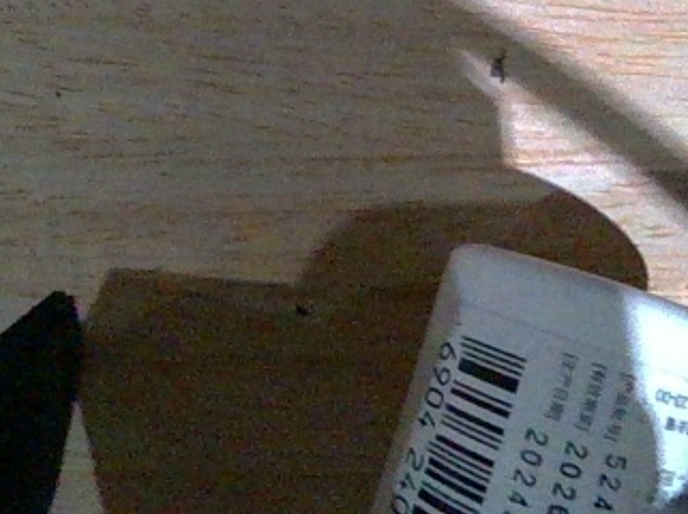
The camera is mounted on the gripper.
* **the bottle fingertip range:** 2.6cm
